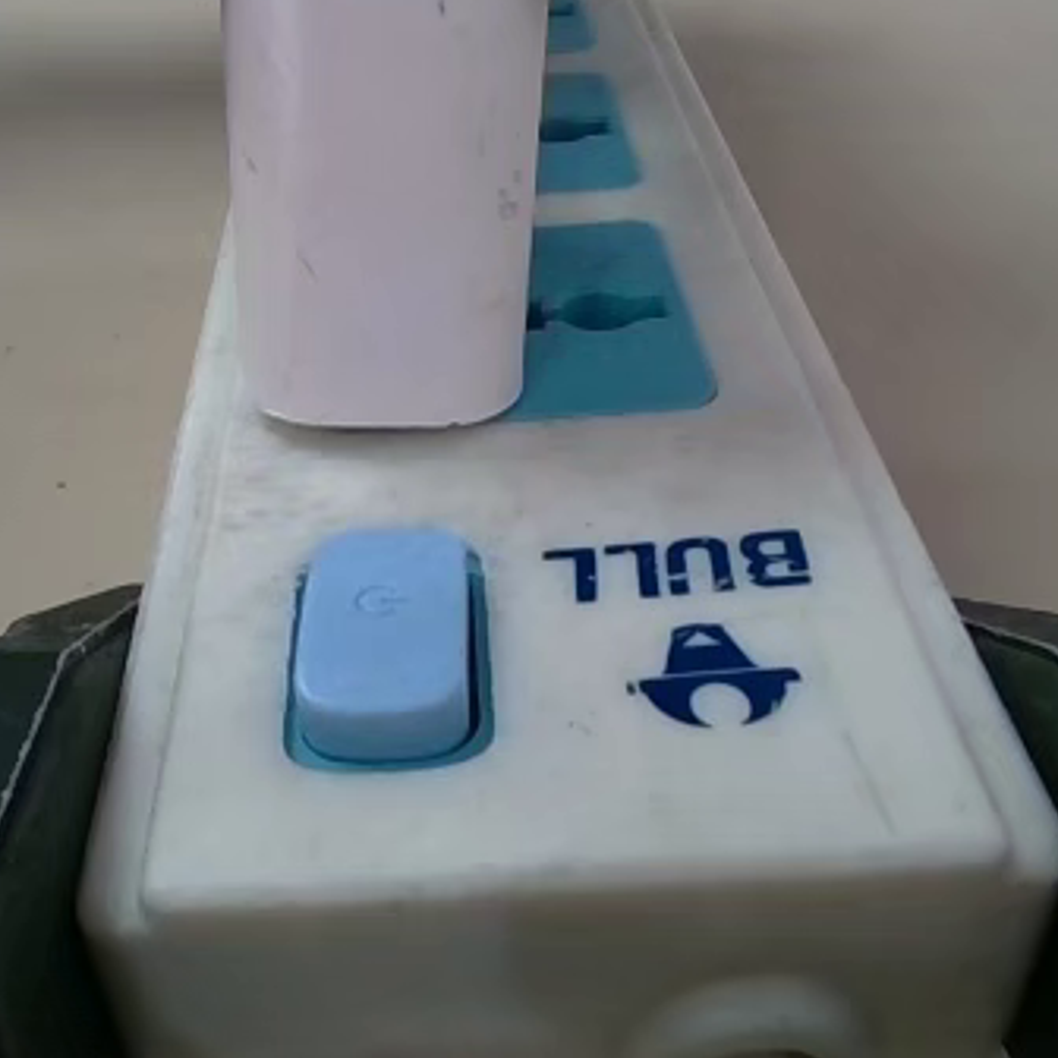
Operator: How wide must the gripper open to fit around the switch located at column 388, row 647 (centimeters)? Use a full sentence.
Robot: Side to side, the width of the switch located at column 388, row 647 is about 1.1 centimeters.
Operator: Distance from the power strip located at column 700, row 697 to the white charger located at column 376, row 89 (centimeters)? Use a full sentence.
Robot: The vector from the white charger located at column 376, row 89 to the power strip located at column 700, row 697 has a length of 4.7 centimeters.
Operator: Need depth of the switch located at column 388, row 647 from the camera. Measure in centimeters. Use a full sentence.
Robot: In camera coordinates, the switch located at column 388, row 647 has a depth of 7.7 centimeters.
